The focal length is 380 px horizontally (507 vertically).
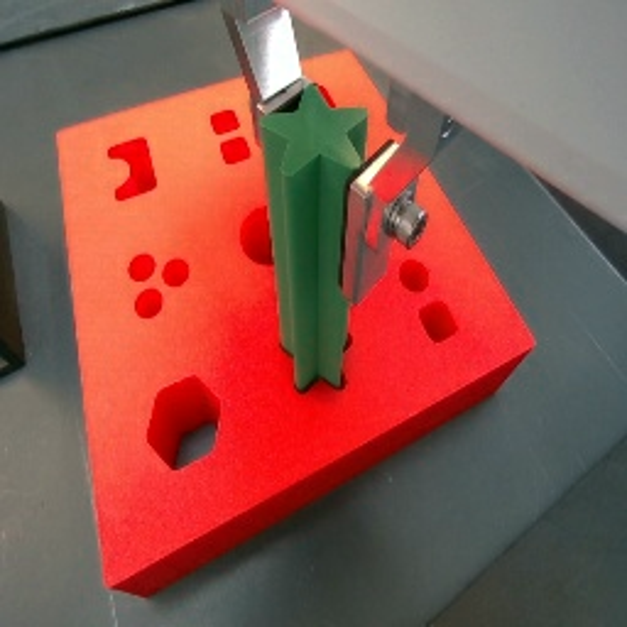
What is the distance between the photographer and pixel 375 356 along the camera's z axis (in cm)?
20.1

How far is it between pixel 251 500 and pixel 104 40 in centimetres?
39.9

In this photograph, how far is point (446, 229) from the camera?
240 mm

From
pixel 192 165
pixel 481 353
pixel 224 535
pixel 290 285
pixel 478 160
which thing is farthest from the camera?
pixel 478 160

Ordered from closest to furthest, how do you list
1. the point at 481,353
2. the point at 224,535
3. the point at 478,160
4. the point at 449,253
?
the point at 224,535, the point at 481,353, the point at 449,253, the point at 478,160

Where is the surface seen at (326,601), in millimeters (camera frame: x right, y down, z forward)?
(11, 113, 198)

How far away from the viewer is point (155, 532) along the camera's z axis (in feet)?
0.534

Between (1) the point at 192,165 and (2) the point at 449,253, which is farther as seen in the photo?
(1) the point at 192,165

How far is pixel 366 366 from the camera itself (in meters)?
0.199

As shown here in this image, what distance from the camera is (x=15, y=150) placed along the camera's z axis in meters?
0.323

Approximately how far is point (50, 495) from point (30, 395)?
0.174ft

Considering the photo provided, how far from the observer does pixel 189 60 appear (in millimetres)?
384

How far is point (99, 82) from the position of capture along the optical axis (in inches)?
14.37

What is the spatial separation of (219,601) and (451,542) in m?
0.129

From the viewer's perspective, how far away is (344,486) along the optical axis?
0.222 m

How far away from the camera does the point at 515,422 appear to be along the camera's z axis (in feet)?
0.797

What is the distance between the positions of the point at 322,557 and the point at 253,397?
0.257 feet

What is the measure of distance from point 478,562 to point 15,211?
37.1 centimetres

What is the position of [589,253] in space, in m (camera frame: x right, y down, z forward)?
(0.226, -0.036, 0.303)

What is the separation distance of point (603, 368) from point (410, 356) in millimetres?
162

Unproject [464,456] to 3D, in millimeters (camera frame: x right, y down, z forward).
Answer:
(96, 66, 232)

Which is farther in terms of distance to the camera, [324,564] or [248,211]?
[248,211]

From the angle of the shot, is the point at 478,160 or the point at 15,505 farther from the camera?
the point at 478,160
